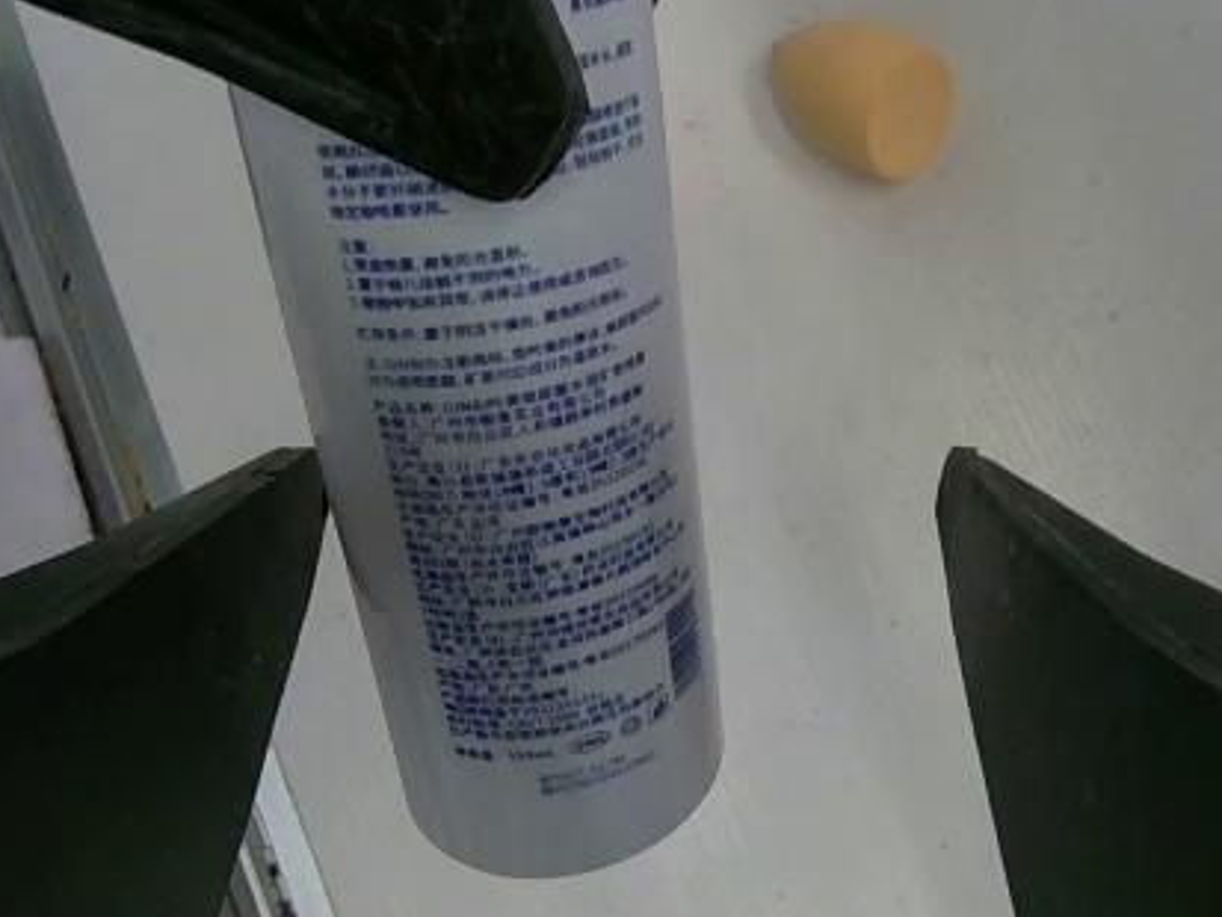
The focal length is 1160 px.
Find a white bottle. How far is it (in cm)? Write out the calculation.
Pixel: (489, 350)
Edges: (273, 267), (671, 229)
Size in pixels = √((671 − 273)² + (267 − 229)²) = 400 px
True size ≈ 4.0 cm
Depth = focal length × true size ÷ size in pixels = 1160 × 4.0 ÷ 400 = 11.6 cm
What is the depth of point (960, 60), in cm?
35.4
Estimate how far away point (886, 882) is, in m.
0.337
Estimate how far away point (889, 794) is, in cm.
33.9
